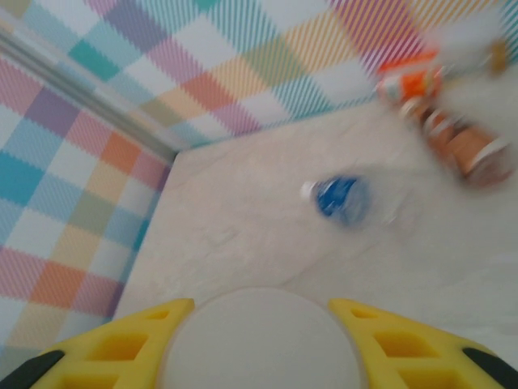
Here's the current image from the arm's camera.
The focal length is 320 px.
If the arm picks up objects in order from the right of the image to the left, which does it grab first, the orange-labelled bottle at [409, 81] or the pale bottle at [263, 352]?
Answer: The orange-labelled bottle
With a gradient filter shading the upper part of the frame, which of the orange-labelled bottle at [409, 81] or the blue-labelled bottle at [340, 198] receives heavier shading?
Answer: The orange-labelled bottle
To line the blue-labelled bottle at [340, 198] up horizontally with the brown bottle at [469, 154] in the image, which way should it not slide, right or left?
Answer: Left
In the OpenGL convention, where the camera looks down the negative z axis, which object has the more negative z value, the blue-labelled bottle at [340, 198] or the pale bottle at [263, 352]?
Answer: The blue-labelled bottle
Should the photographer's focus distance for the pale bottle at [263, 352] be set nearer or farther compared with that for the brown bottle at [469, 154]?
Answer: Nearer
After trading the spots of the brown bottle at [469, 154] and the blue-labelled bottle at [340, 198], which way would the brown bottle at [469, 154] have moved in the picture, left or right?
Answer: Left
